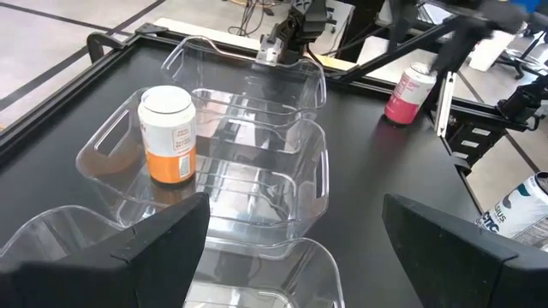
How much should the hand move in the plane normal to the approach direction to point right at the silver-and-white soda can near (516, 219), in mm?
Right by 269 mm / down by 122 mm
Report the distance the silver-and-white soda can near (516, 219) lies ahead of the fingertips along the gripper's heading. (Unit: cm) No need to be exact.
18 cm
